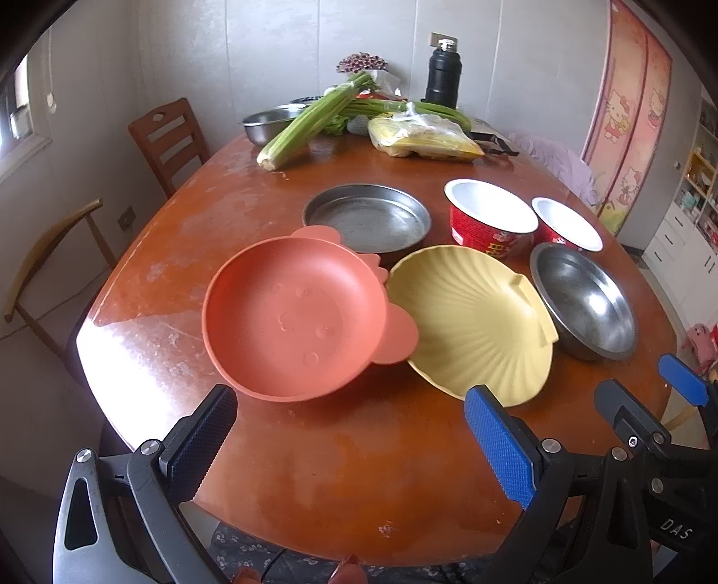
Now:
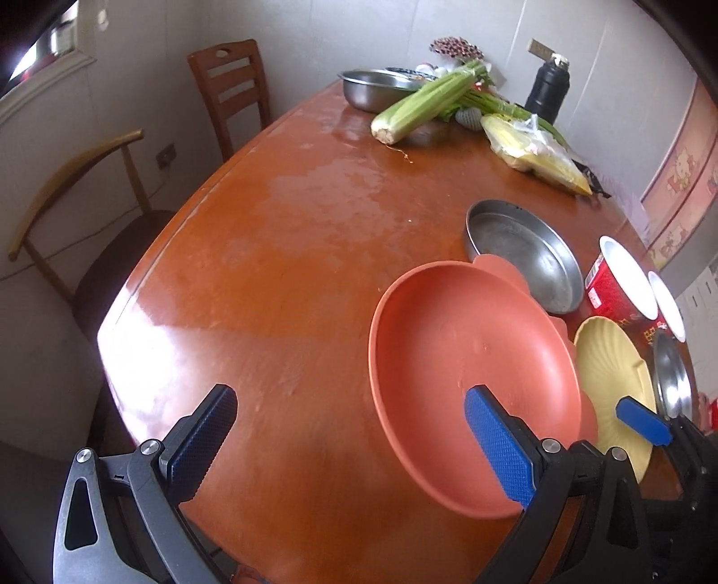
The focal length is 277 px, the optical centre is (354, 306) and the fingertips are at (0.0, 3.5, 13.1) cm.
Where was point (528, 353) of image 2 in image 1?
[340, 287]
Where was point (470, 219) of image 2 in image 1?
[314, 206]
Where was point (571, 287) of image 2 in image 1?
[424, 232]
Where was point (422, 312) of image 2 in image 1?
[254, 278]
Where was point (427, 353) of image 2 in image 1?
[259, 308]
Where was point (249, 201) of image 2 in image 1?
[165, 239]
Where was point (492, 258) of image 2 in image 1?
[312, 227]
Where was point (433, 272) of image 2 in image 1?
[259, 249]
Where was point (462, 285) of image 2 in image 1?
[284, 252]
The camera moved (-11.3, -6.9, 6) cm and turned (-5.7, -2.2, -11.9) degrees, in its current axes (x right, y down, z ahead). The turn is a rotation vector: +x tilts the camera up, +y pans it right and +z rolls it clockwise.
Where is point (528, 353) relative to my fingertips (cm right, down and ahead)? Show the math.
Same point in image 1: (340, 287)
Lens distortion: too large to triangulate
Depth ≈ 16.2 cm
Right of the camera ≈ 12.0 cm
Down from the camera ≈ 3.2 cm
From the fingertips = (right, down, depth) - fingertips = (12.0, 3.2, 16.2) - (0.0, 3.5, 13.1) = (12.0, -0.3, 3.1) cm
Would the fingertips close on that exact spot? no
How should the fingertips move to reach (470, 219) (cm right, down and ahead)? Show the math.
Same point in image 1: (314, 206)
Lens distortion: too large to triangulate
Depth ≈ 23.1 cm
Right of the camera ≈ 10.7 cm
Down from the camera ≈ -8.1 cm
From the fingertips = (right, down, depth) - fingertips = (10.7, -8.1, 23.1) - (0.0, 3.5, 13.1) = (10.7, -11.6, 10.0) cm
Would the fingertips close on that exact spot? no
